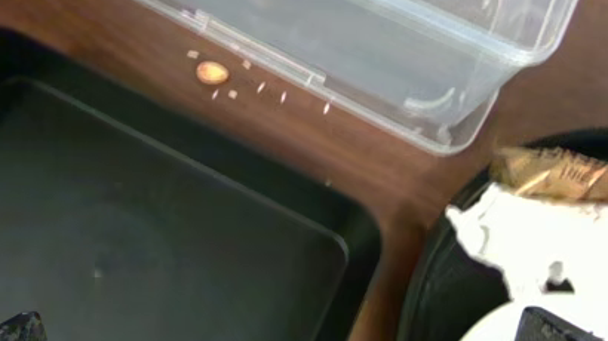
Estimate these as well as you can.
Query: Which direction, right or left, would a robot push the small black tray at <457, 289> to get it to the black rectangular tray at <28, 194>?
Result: Left.
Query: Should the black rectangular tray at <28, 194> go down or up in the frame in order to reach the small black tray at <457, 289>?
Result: Down.
